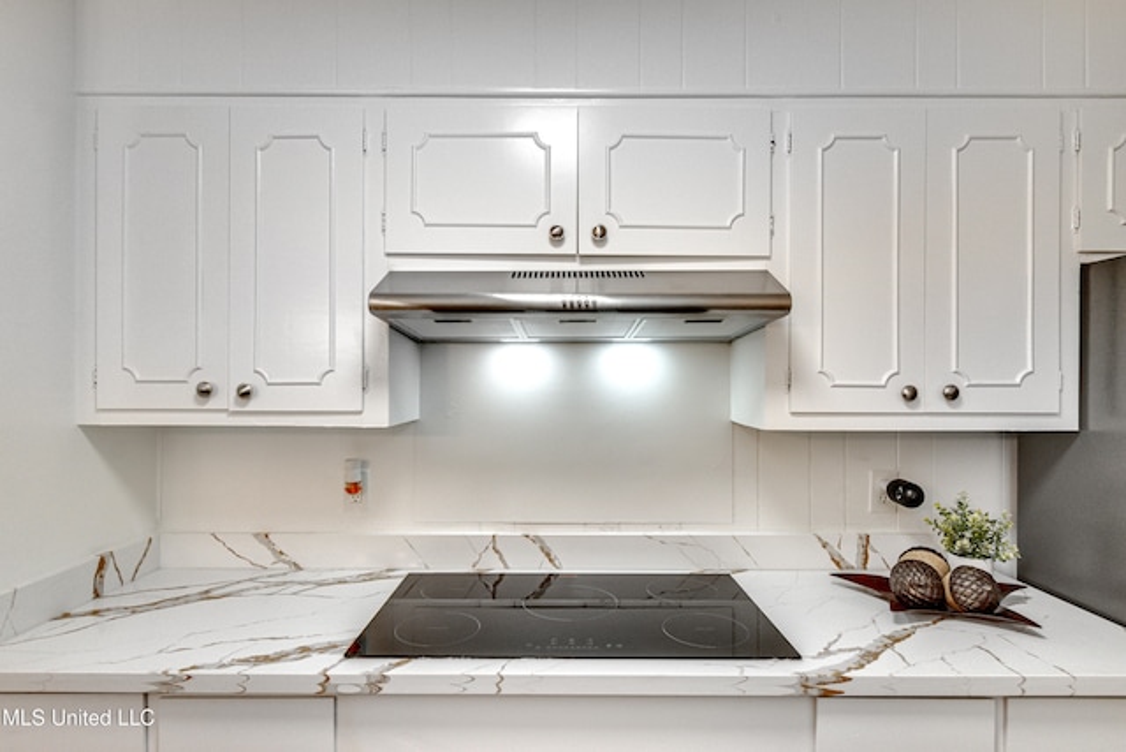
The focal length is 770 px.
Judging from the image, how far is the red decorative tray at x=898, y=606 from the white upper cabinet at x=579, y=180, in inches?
39.5 in.
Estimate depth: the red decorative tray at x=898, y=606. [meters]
1.447 m.
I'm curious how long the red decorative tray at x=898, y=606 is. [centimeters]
43.6 cm.
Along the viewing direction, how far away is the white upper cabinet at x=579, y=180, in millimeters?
1493 mm.
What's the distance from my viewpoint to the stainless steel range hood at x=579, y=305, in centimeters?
132.1 cm.
